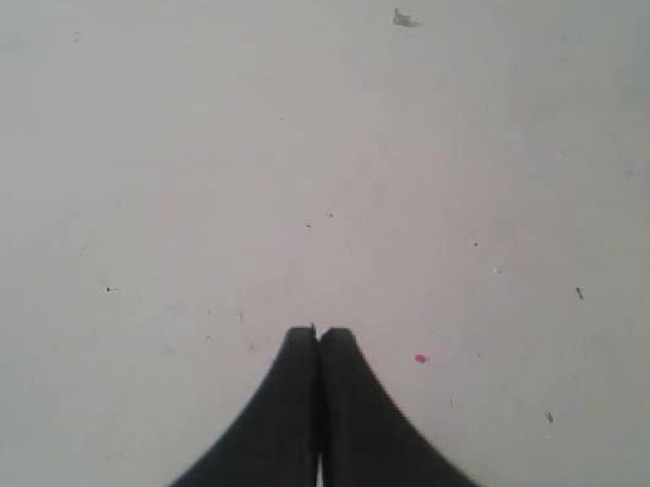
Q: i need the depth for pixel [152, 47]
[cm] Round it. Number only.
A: 44
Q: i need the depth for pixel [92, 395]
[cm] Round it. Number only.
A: 25
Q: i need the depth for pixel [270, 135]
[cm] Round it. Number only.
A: 38
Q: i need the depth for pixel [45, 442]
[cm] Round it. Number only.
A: 23
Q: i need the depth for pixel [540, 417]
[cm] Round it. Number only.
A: 26
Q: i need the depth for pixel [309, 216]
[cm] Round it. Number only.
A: 33
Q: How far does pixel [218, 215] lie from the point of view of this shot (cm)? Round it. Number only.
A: 32
